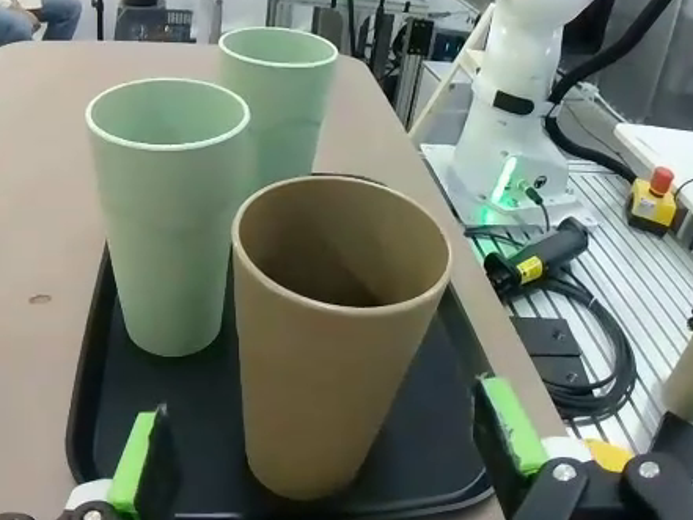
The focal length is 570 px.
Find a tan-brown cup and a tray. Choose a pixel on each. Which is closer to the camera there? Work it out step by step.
Tan-brown cup: pixel (341, 258), depth ≈ 25.5 cm
Tray: pixel (421, 470), depth ≈ 28.8 cm
Depths: 25.5 < 28.8
Closer: tan-brown cup
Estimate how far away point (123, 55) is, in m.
0.758
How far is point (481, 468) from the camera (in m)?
0.291
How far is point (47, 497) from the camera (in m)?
0.238
